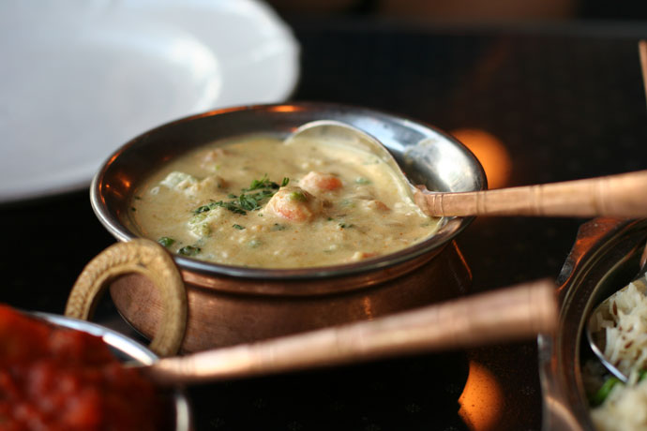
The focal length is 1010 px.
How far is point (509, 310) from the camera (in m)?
0.255
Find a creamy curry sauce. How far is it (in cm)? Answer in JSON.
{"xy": [278, 204], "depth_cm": 36.7}
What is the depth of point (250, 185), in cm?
40.1
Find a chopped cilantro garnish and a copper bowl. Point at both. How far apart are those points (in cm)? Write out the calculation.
Chopped cilantro garnish: at (245, 198), depth: about 38.6 cm
Copper bowl: at (291, 289), depth: about 31.2 cm
Gap across the image: about 3.5 cm
Depth gap = 38.6 - 31.2 = 7.4 cm
Total distance = sqrt(gap across the image^2 + depth gap^2) = sqrt(3.5^2 + 7.4^2) = 8.2 cm
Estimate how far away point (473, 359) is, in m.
0.351
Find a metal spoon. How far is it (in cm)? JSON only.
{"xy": [378, 336], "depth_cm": 26.8}
